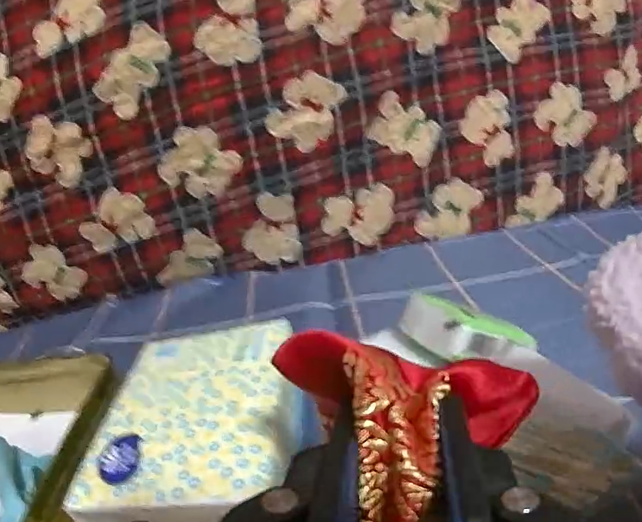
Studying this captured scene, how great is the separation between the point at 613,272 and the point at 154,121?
1.289 ft

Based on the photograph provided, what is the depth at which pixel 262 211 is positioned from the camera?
460mm

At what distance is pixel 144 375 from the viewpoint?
231 millimetres

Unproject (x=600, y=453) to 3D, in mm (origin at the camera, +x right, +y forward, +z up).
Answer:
(111, 154, -79)

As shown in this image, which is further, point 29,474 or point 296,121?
point 296,121

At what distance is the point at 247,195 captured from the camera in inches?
17.78

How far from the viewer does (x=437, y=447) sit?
0.299 feet

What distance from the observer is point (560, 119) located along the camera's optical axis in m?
0.46

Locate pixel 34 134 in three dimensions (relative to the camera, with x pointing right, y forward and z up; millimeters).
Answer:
(-284, 386, 125)

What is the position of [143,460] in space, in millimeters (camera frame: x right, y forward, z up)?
(-75, 170, -78)

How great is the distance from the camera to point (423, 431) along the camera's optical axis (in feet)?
0.31

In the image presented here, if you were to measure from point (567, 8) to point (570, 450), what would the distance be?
0.46m

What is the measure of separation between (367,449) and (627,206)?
0.56m

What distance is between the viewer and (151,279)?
472 mm

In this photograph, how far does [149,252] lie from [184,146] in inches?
4.47

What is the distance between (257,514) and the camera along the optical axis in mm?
71

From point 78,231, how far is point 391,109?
0.34m

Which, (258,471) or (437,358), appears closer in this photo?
(258,471)

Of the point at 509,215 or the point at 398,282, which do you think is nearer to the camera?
the point at 398,282

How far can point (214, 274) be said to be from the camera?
1.591ft

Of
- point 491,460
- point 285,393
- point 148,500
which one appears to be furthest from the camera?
point 285,393

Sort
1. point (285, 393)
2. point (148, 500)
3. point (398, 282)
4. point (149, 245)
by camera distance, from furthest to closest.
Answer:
point (149, 245) → point (398, 282) → point (285, 393) → point (148, 500)

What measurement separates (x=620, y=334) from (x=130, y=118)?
16.44 inches
